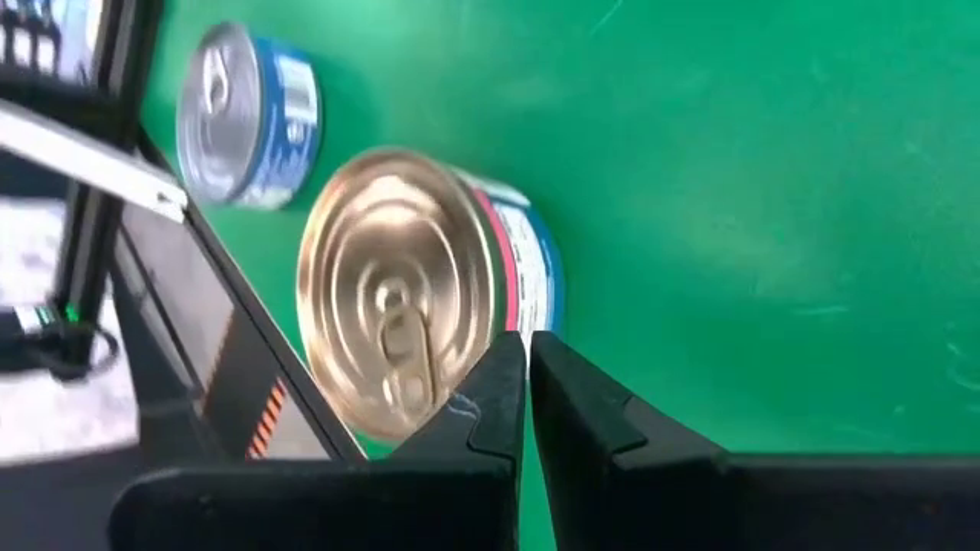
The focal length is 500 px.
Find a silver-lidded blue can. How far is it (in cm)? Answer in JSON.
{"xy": [245, 114], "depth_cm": 22.2}
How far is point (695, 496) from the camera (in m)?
0.040
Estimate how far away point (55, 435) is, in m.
1.819
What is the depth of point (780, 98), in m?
0.123
